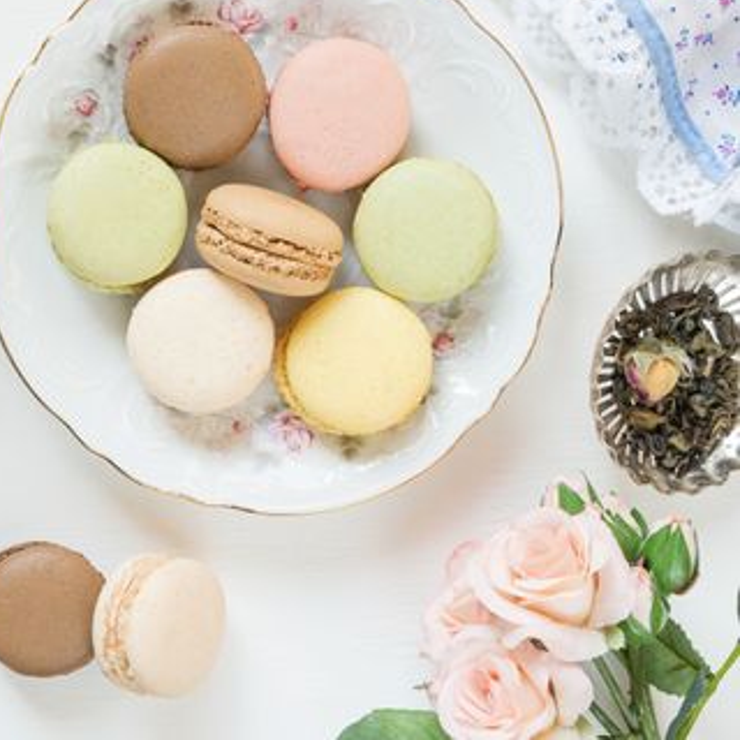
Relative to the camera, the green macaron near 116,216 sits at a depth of 0.73 metres.
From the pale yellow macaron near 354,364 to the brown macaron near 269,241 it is 0.05 metres.
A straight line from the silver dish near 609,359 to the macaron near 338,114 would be 0.12 metres long.
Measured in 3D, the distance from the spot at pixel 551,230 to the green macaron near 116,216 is 0.14 metres.
